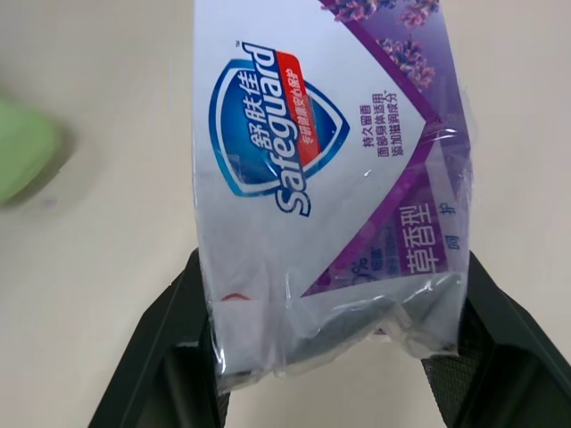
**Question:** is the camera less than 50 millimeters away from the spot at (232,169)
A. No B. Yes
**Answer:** A

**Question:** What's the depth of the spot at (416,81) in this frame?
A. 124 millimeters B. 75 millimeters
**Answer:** B

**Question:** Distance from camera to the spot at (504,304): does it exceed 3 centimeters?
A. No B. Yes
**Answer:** B

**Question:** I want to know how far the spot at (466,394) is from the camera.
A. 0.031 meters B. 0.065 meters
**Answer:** B

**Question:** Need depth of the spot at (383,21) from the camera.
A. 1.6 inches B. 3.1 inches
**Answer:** B

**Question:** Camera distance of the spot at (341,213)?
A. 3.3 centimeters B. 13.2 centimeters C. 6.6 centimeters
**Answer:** C

